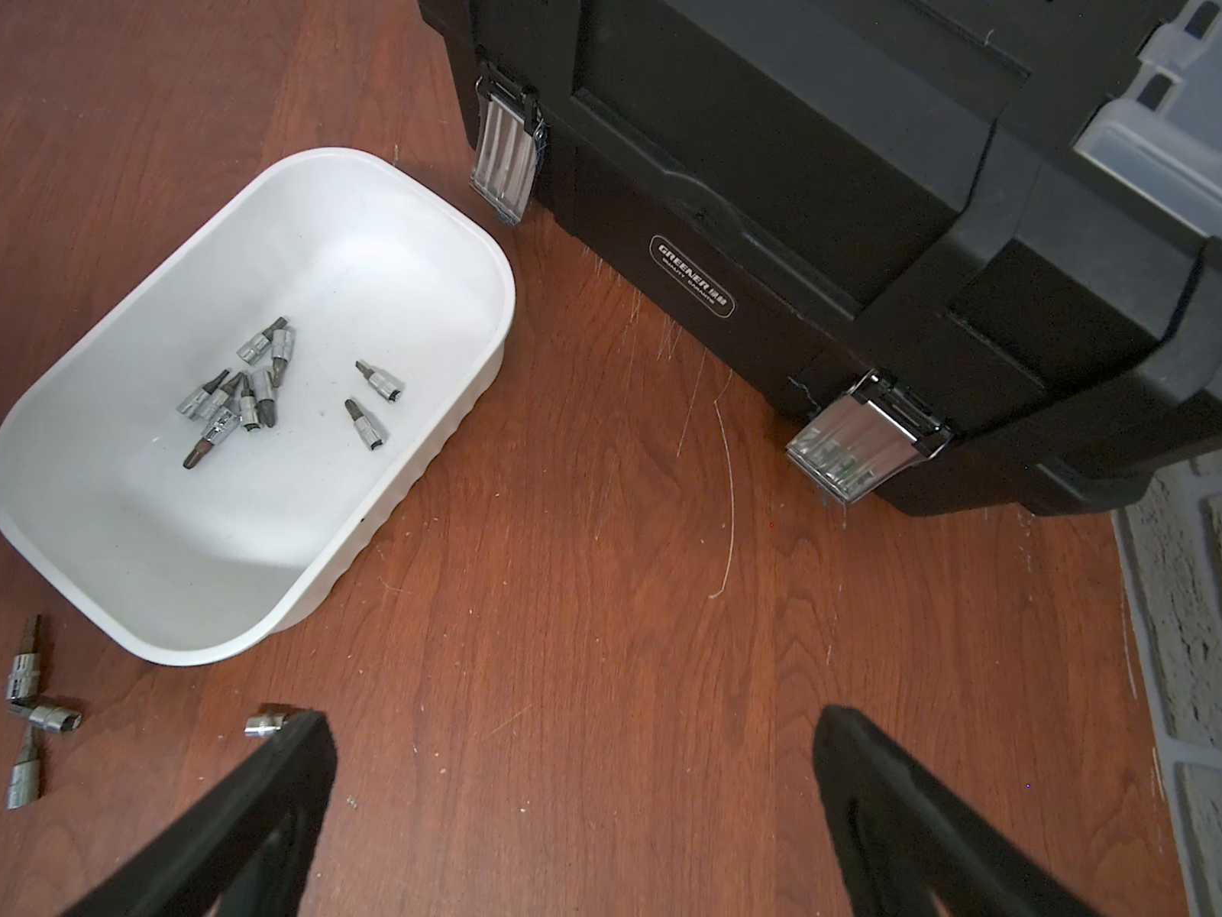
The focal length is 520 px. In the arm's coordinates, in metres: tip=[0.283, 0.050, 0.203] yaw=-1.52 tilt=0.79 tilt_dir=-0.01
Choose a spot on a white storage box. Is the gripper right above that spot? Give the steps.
White storage box: at (344, 238)
Where the gripper would land: (556, 671)
Gap right in the image ≈ -0.147 m
Gap up in the image ≈ 0.248 m
Image right, in the arm's axes = (cos(yaw), sin(yaw)) = (cos(-1.52), sin(-1.52)) = (0.051, -0.999)
Image up, in the arm's axes = (-sin(yaw), cos(yaw)) = (0.999, 0.051)
Move = gap right × image right + gap up × image up = -0.147 × (0.051, -0.999) + 0.248 × (0.999, 0.051) = (0.240, 0.160) m
Target = tip + move = (0.283, 0.050) + (0.240, 0.160) = (0.523, 0.210) m
Distance to move = √(0.240² + 0.160²) = 0.288 m
Lined up (within 0.02 m)? 0.288 ≥ 0.02, so no
